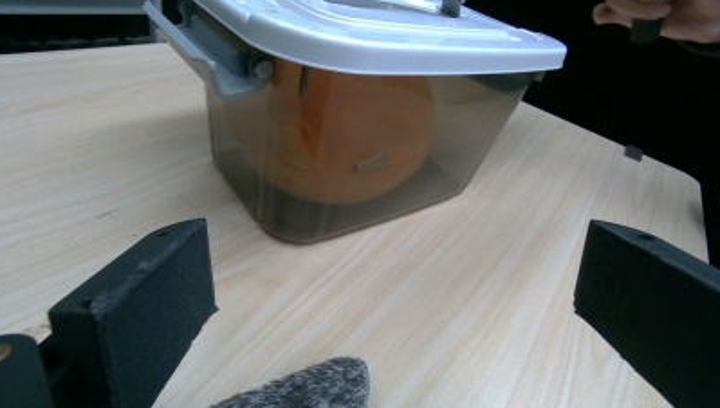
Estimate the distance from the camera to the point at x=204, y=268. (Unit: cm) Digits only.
8.8
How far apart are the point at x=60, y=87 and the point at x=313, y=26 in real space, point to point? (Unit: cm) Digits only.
30.0
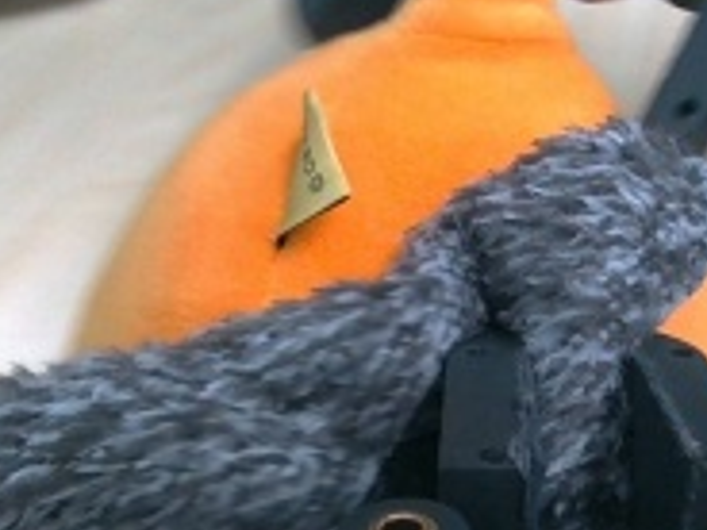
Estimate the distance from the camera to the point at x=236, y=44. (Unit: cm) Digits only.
30.7
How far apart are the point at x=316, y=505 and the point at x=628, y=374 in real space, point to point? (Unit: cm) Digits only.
3.8
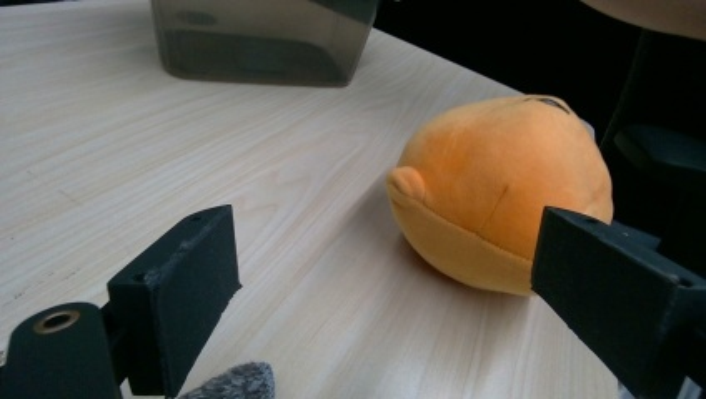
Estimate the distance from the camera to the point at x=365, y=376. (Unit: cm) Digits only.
17.8
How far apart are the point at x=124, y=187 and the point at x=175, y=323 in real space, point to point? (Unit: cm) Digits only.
20.0
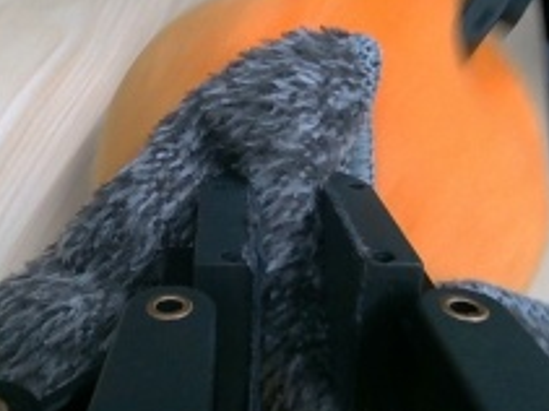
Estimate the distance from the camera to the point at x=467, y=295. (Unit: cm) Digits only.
7.5
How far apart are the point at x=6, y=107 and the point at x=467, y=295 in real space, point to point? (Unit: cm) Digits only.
17.8
